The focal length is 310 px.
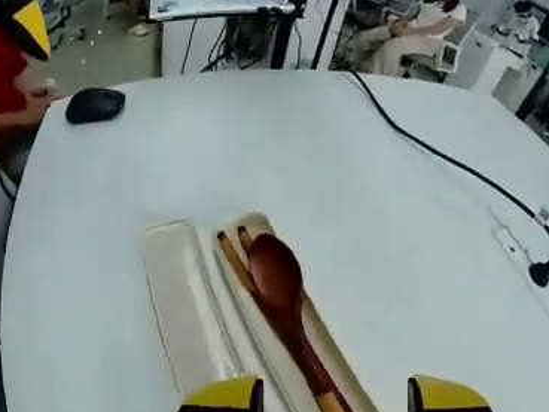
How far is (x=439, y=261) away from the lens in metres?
0.303

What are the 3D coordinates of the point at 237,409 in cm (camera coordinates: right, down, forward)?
(-1.4, 6.1, 8.1)

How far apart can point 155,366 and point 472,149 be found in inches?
23.54

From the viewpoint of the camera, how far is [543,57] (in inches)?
98.82

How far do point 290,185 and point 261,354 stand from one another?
19.1 centimetres

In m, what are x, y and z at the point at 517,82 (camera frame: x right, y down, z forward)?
(2.935, -1.700, 2.887)

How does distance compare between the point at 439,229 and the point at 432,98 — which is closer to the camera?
the point at 439,229

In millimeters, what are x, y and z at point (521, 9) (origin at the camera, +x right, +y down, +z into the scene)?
(3217, -2967, 2741)

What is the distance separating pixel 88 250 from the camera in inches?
10.22

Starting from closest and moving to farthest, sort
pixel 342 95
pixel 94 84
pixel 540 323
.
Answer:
pixel 540 323 → pixel 342 95 → pixel 94 84

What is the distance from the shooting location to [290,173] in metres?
0.365

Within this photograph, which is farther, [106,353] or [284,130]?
[284,130]

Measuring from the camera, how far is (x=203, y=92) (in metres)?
0.476

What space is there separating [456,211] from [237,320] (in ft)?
1.017

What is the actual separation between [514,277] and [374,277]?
0.203 meters

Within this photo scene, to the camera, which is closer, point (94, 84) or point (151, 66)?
point (94, 84)

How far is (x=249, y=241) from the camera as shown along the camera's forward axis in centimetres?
27.8

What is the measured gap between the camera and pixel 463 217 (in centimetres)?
35.9

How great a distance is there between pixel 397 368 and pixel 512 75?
4.244 meters

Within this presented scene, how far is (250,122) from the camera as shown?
1.406ft

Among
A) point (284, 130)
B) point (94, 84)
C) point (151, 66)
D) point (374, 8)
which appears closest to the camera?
point (284, 130)

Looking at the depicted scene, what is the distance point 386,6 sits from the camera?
7.846ft
